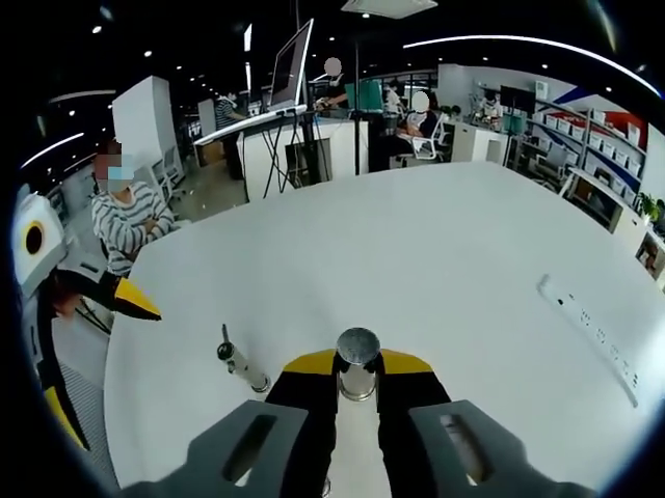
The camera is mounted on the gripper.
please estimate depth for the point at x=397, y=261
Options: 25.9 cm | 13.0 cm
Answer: 25.9 cm
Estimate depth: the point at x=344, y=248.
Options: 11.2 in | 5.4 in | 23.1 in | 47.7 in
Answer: 11.2 in
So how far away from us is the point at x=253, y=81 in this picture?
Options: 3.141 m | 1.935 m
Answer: 3.141 m
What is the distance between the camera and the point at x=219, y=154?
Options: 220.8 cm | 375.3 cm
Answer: 375.3 cm
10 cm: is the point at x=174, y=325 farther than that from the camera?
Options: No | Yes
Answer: Yes
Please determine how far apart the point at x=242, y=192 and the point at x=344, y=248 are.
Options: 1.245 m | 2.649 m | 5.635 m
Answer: 2.649 m
